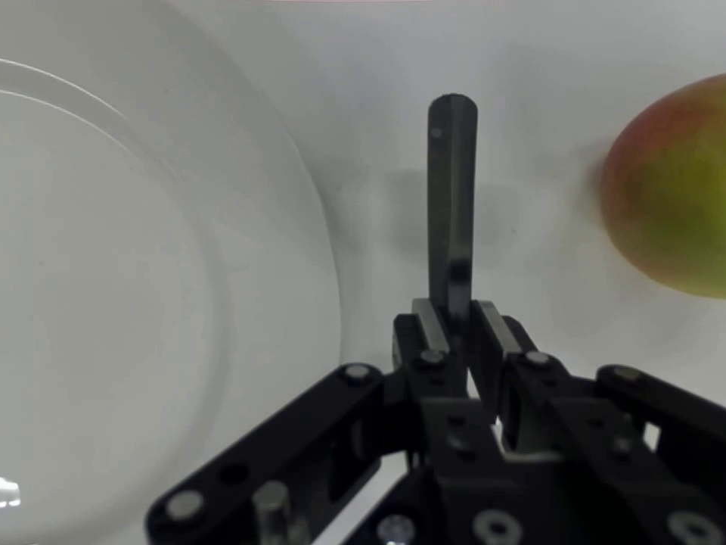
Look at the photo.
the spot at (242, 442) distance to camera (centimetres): 9
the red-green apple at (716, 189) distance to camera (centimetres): 14
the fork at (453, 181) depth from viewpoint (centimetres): 16
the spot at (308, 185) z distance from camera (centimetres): 17
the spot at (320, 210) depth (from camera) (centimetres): 17
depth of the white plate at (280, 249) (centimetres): 18
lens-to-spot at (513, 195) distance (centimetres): 20
